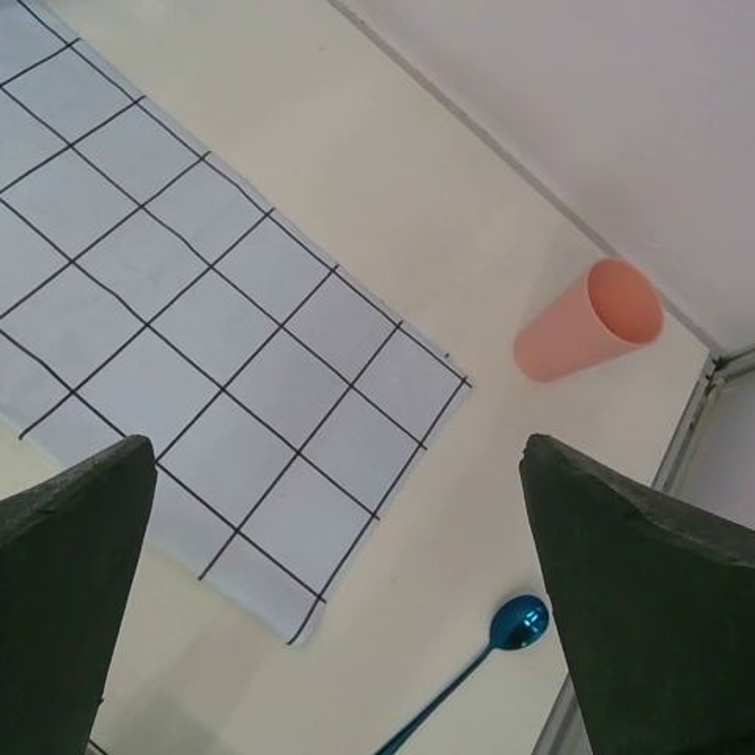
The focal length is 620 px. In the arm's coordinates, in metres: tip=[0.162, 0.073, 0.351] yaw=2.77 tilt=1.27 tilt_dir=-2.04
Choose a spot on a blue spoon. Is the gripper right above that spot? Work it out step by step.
Blue spoon: at (519, 622)
Going straight down, the gripper lands at: (197, 557)
Gap right in the image ≈ 0.266 m
Gap up in the image ≈ -0.049 m
Image right, in the arm's axes = (cos(yaw), sin(yaw)) = (cos(2.77), sin(2.77)) = (-0.932, 0.363)
Image up, in the arm's axes = (-sin(yaw), cos(yaw)) = (-0.363, -0.932)
Move = gap right × image right + gap up × image up = 0.266 × (-0.932, 0.363) + (-0.049) × (-0.363, -0.932) = (-0.230, 0.142) m
Goal = tip + move = (0.162, 0.073) + (-0.230, 0.142) = (-0.068, 0.215) m
Distance to move = √((-0.230)² + 0.142²) = 0.270 m
Lined up (within 0.02 m)? 0.270 ≥ 0.02, so no
